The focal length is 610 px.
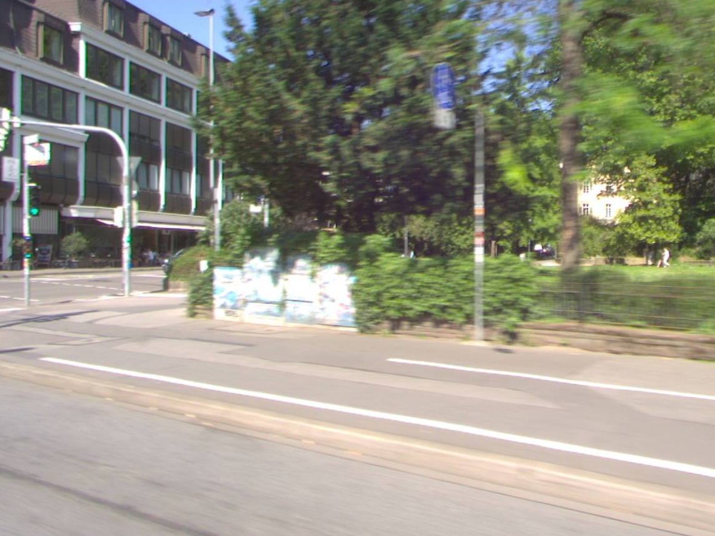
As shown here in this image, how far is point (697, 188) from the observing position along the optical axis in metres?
67.7

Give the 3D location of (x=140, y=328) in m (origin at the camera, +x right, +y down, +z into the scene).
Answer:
(-3.91, 1.06, 12.05)

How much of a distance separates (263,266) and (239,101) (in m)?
3.56

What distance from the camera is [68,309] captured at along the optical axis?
1617cm

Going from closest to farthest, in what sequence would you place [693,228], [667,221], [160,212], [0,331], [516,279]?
[516,279] < [0,331] < [160,212] < [667,221] < [693,228]

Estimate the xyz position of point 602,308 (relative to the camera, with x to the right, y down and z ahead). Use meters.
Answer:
(3.50, 0.57, 8.43)

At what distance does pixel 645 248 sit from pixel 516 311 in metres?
54.2

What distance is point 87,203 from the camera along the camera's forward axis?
1680 inches

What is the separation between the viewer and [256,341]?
32.8 feet

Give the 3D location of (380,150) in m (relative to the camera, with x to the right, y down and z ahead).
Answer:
(0.42, -1.98, 10.76)

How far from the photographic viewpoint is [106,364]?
27.0 feet

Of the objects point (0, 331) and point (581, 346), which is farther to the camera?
point (0, 331)

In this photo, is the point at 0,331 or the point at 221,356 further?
the point at 0,331

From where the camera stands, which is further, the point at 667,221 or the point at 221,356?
the point at 667,221

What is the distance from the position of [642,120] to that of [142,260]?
43.7 m

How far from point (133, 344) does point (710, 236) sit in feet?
188

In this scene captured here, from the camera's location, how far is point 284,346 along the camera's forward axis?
9.22m

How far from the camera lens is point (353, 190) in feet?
33.0

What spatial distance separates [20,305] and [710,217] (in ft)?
223

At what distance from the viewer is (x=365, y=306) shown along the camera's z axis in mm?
10740

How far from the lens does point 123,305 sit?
17.2 m

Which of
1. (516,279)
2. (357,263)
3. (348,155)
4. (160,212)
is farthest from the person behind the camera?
(160,212)

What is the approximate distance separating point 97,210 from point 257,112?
1354 inches
